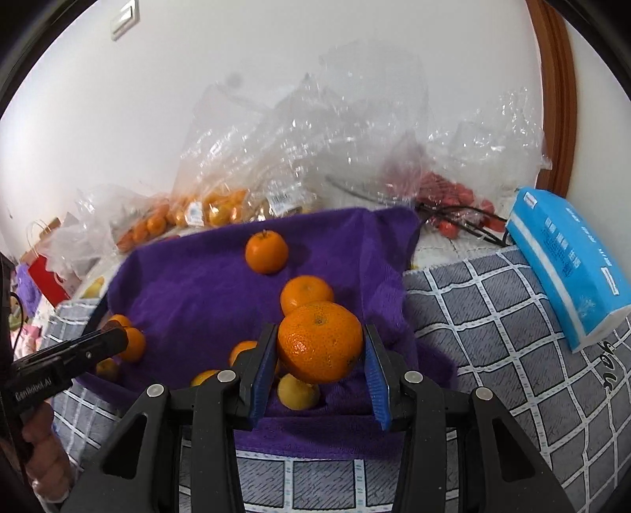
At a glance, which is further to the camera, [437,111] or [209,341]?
[437,111]

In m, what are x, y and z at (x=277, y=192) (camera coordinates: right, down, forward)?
(-0.054, -0.097, 0.297)

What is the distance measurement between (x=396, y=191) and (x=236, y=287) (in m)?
0.201

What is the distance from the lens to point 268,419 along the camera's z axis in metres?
0.105

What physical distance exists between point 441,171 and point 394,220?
0.380ft

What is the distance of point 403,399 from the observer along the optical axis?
0.228 ft

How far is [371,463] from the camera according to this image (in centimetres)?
10.4

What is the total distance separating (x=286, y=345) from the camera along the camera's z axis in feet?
0.338

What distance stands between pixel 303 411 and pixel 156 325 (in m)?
0.181

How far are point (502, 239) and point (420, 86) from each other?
10.26 inches

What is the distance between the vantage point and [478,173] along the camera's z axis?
0.260 metres

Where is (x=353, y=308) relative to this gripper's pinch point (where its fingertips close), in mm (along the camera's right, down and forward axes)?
(25, -5, 60)

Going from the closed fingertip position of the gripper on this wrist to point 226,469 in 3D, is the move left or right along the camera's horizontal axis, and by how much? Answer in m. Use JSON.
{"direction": "left", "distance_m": 0.023}

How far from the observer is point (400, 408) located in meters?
0.066

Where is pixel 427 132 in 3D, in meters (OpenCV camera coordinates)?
(0.156, -0.198, 0.289)

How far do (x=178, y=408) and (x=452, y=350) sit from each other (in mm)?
159

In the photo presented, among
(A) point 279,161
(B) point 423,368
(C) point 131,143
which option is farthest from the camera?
(C) point 131,143

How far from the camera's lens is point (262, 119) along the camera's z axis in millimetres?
300

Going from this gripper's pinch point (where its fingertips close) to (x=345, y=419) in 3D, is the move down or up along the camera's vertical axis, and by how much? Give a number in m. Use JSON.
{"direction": "down", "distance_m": 0.036}

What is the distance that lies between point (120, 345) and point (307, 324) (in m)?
0.157

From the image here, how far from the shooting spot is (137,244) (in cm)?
37.0

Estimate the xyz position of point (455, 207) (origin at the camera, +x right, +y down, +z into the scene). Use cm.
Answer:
(15.5, -7.1, 24.3)

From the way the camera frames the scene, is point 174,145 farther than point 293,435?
Yes

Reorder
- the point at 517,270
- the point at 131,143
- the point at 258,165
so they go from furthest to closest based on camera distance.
1. the point at 131,143
2. the point at 258,165
3. the point at 517,270

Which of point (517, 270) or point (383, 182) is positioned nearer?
point (517, 270)

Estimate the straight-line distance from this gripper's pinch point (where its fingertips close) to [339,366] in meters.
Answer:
0.032

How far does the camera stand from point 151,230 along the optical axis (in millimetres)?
374
